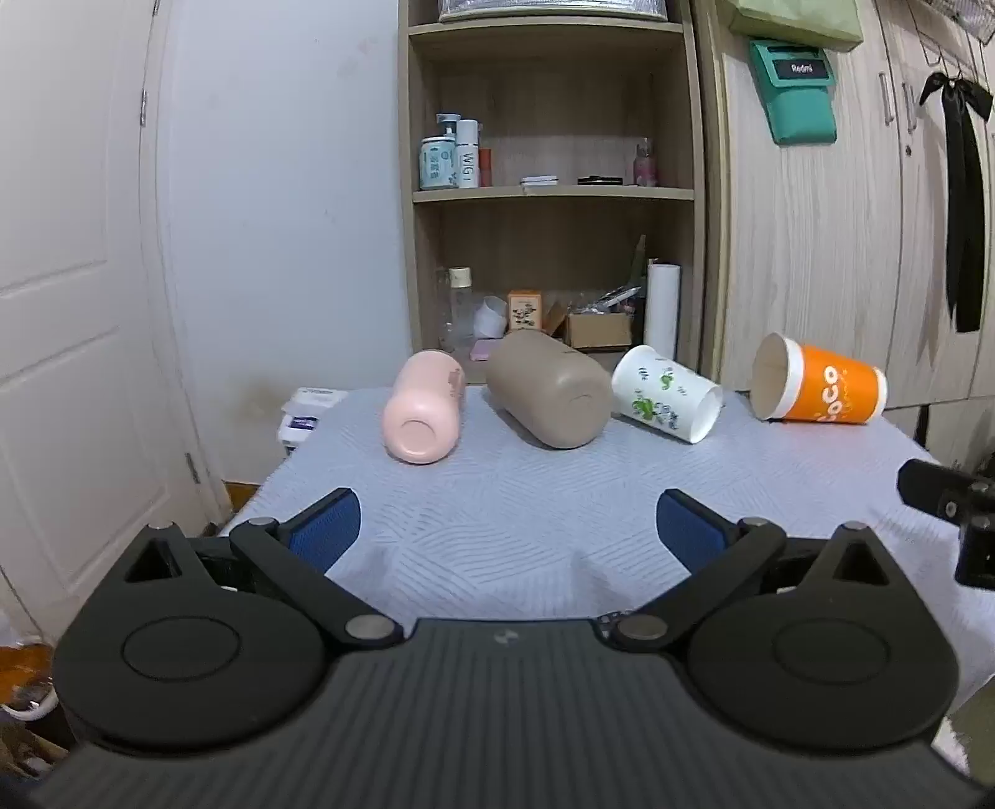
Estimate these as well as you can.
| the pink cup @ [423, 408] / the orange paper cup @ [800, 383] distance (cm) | 32.2 |
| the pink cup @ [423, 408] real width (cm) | 5.4 |
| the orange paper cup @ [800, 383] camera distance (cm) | 35.0 |
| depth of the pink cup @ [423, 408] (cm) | 33.0 |
